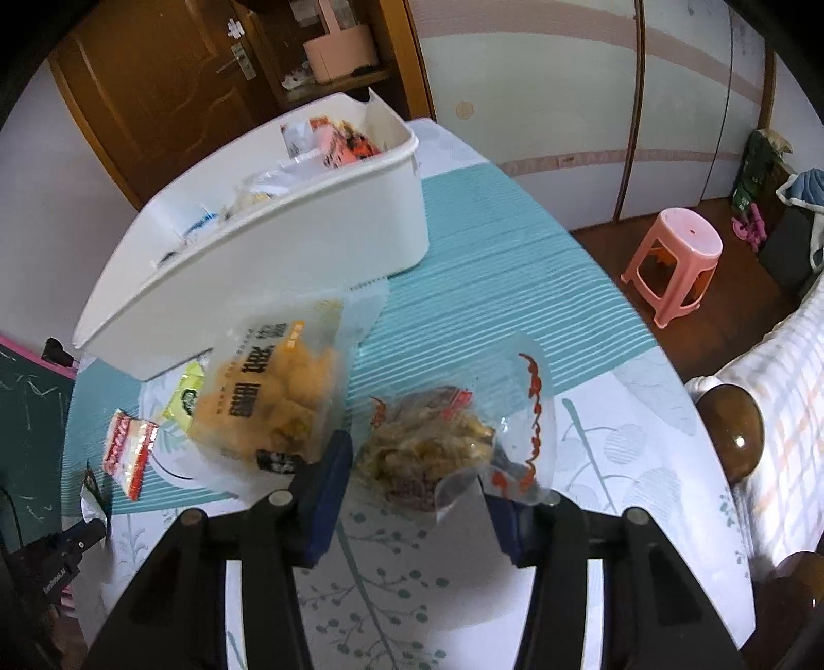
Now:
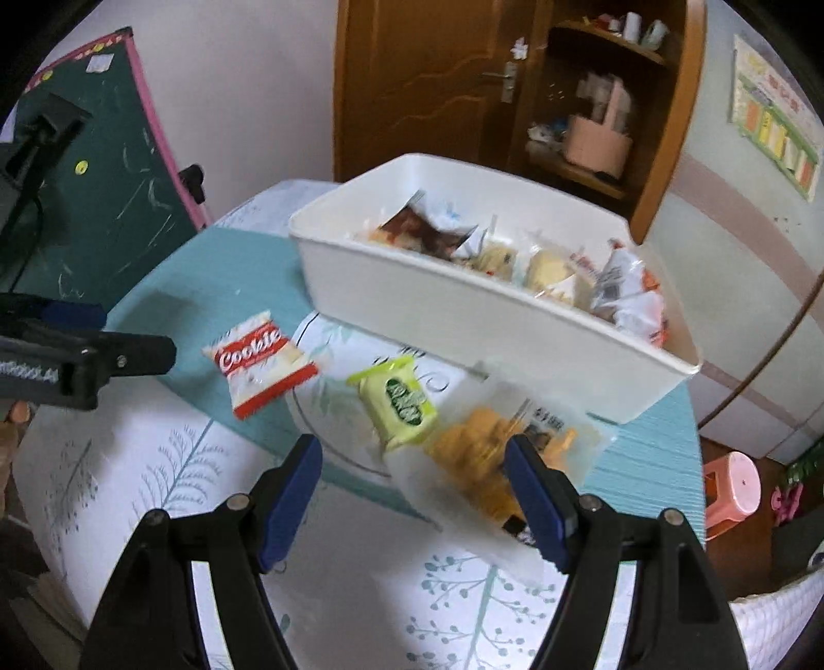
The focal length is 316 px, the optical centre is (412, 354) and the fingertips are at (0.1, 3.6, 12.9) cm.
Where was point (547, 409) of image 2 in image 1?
[269, 323]
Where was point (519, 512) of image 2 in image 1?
[260, 443]
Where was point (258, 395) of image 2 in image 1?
[134, 474]
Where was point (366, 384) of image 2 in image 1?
[172, 410]
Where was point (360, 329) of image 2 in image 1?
[168, 369]
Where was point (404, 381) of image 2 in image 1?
[190, 387]
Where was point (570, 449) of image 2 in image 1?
[300, 344]
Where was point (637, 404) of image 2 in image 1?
[395, 237]
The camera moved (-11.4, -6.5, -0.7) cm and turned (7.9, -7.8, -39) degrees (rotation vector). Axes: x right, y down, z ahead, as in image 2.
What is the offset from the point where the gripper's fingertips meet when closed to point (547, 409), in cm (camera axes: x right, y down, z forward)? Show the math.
Same point in image 1: (269, 323)
Lens distortion: too large to triangulate
Depth by eye ~ 17.1 cm
Right of the camera ~ 7.9 cm
Down from the camera ~ 3.2 cm
From the fingertips = (right, down, depth) - fingertips = (7.9, 3.2, 17.1) - (0.1, 3.6, 12.9) = (7.8, -0.4, 4.2) cm
Would closing now pinch that exact spot? no
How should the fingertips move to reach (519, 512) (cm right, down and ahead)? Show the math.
Same point in image 1: (260, 443)
Lens distortion: too large to triangulate
Depth by eye ~ 13.0 cm
Right of the camera ~ 5.0 cm
Down from the camera ~ 7.5 cm
From the fingertips = (right, down, depth) - fingertips = (5.0, 7.5, 13.0) - (0.1, 3.6, 12.9) = (4.9, 3.9, 0.1) cm
Would closing now pinch that exact spot? no
